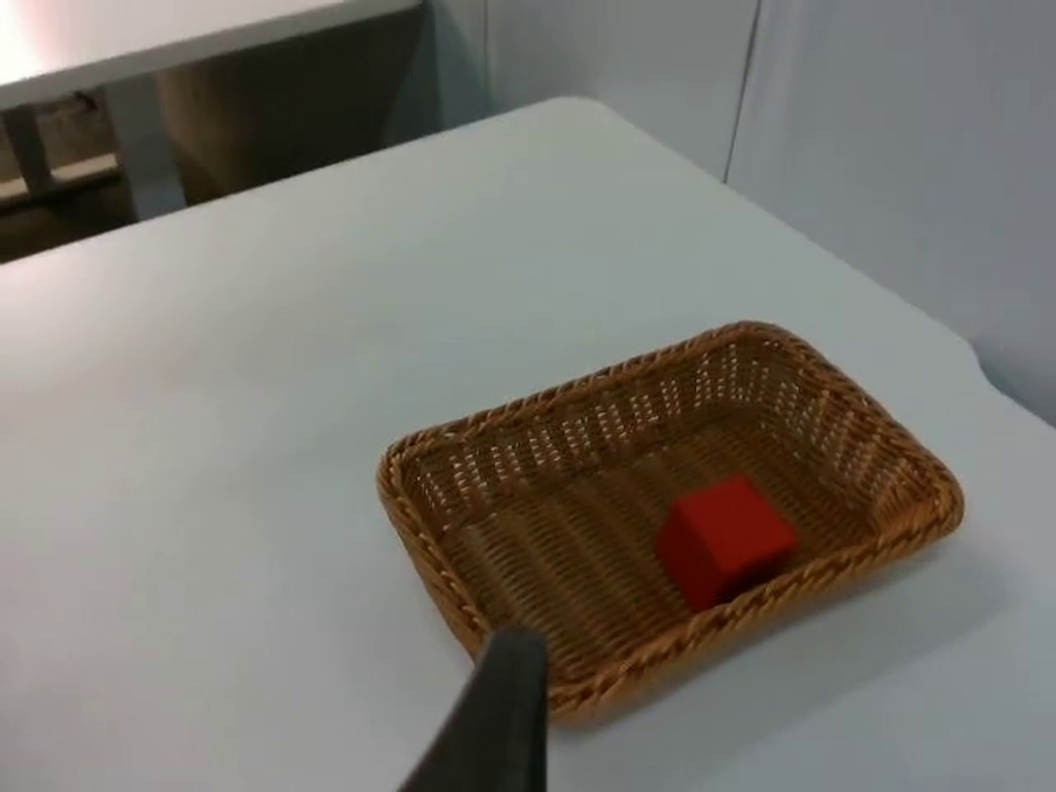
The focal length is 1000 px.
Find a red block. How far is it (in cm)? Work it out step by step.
Location: (723, 540)
Opposite edges: (670, 576), (771, 505)
Size in pixels = sqrt((771 - 670)^2 + (576 - 505)^2) = 123 px
True size: about 6.8 cm
Distance = focal length * true size / size in pixels = 1000 * 6.8 / 123 = 55.3 cm
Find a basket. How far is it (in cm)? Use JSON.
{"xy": [525, 507], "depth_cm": 60.6}
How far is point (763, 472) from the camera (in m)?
0.636
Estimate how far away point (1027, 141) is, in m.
0.655
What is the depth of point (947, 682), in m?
0.548
